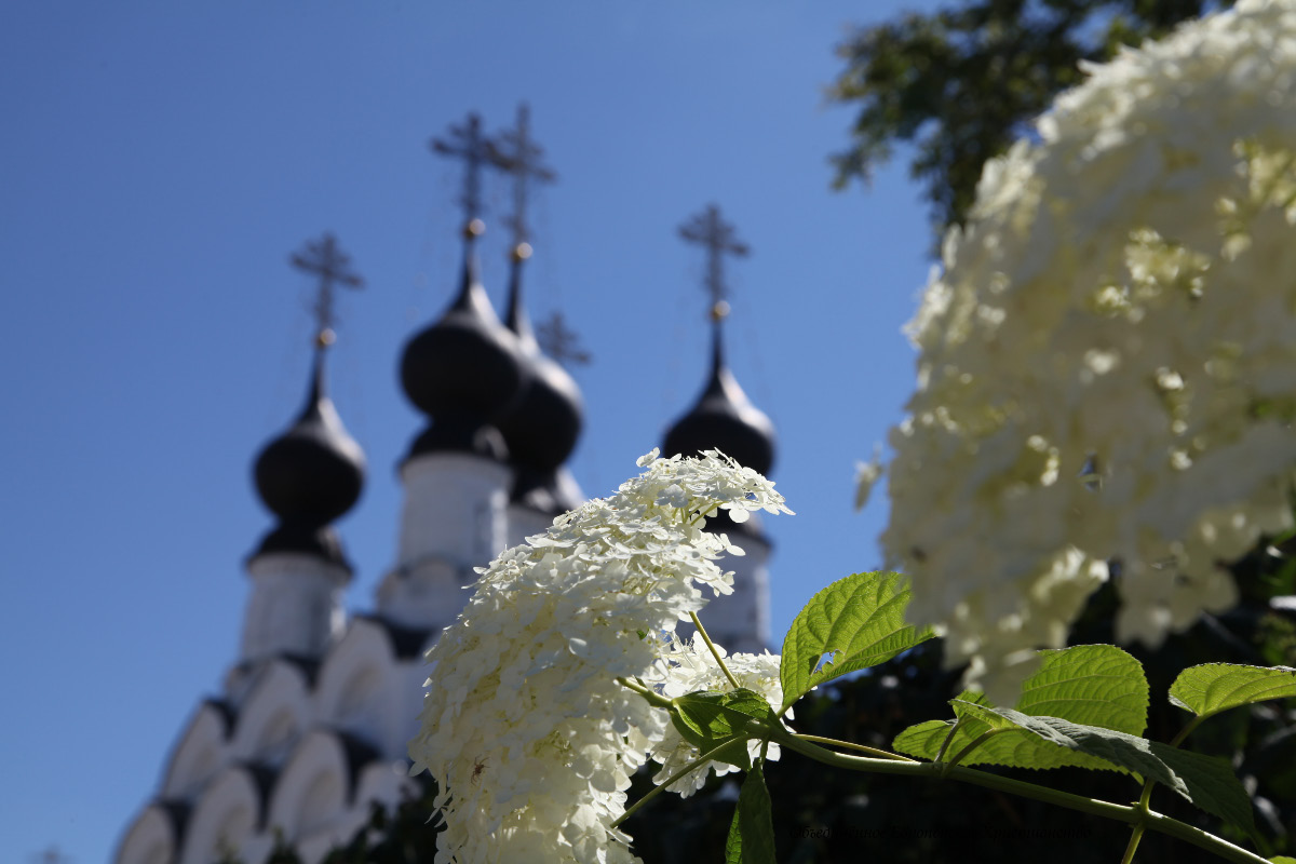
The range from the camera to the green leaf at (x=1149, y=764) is 693 millimeters.
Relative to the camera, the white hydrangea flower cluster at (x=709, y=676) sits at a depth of 787 millimeters.
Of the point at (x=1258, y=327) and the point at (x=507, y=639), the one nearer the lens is the point at (x=1258, y=327).
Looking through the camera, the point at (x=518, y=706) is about 695 millimeters away.
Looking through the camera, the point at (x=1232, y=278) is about 544 millimeters away.
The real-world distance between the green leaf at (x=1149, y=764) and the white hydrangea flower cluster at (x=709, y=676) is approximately 179 millimeters.
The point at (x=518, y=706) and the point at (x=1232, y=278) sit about 291 millimeters from each other.
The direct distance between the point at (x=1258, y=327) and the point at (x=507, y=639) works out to 297 millimeters.
